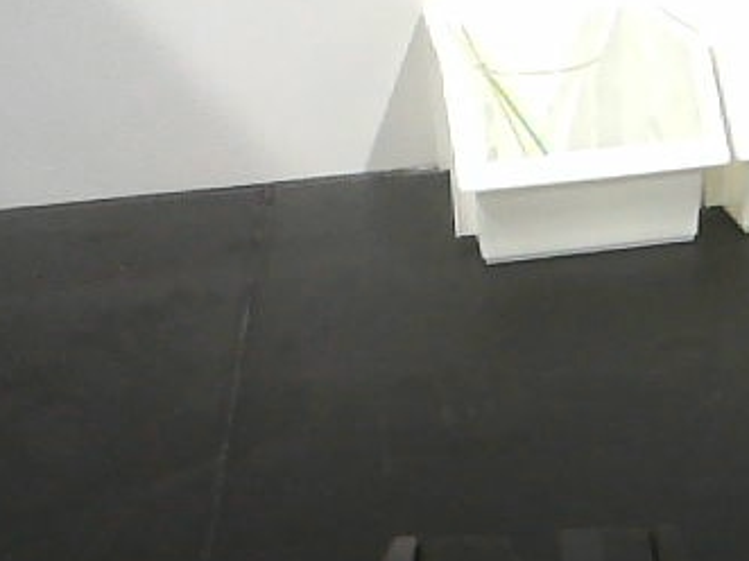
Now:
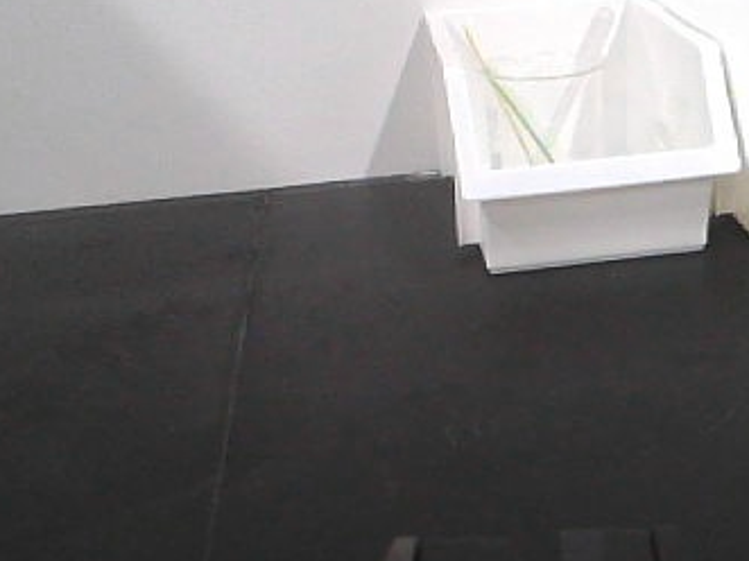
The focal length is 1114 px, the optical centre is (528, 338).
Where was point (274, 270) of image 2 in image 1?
[276, 260]
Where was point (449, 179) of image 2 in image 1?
[446, 172]
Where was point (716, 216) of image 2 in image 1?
[706, 207]
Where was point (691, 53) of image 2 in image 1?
[682, 48]
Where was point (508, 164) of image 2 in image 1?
[503, 156]
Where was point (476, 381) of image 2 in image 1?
[472, 365]
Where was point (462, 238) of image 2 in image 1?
[459, 230]
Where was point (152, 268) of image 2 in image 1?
[157, 258]
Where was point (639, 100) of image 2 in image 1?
[632, 95]
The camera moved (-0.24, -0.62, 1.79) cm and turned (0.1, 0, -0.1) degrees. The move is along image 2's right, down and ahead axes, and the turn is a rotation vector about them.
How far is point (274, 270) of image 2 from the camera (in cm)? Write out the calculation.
In image 1: (276, 260)
Lens distortion: small
With the camera's turn undone = (276, 260) rotated by (-0.1, 0, 0.1) degrees = (276, 262)
Shift in y = 262 - 270 = -8 px, too small to triangulate
Depth by eye ~ 66.8 cm
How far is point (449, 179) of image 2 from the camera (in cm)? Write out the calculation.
In image 1: (446, 172)
Lens distortion: small
With the camera's turn undone = (446, 172) rotated by (-0.1, 0, 0.1) degrees = (446, 174)
Shift in y = 174 - 179 = -5 px, too small to triangulate
Depth by eye ~ 79.8 cm
